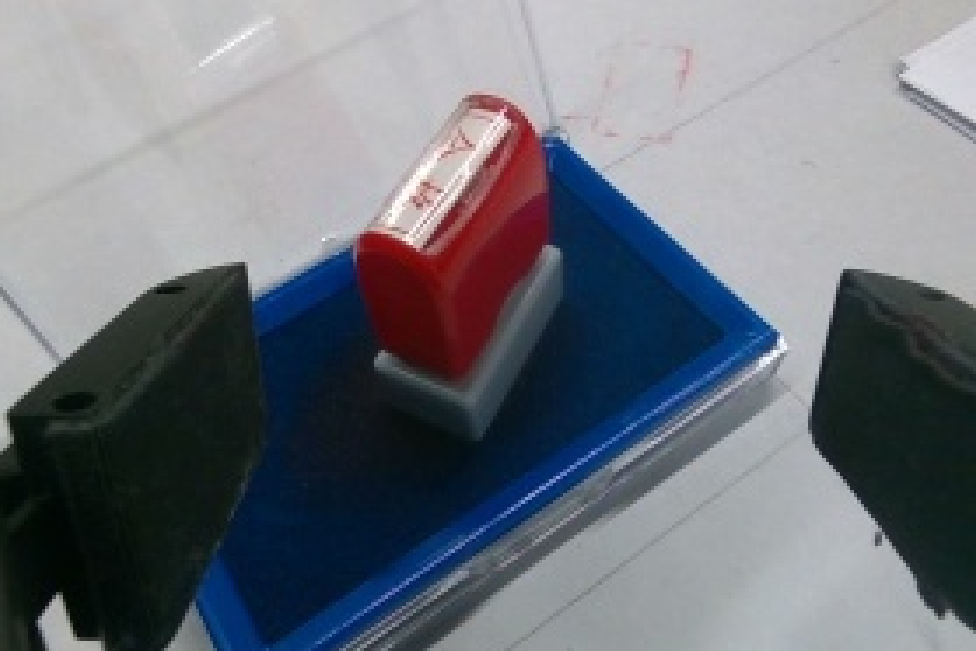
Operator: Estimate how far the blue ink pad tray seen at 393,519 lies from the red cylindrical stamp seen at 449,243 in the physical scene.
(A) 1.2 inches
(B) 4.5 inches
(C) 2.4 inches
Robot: (C) 2.4 inches
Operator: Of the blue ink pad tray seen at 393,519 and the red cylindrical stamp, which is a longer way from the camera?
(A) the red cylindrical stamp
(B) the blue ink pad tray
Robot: (B) the blue ink pad tray
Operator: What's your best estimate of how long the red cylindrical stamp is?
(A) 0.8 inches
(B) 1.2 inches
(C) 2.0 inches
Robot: (C) 2.0 inches
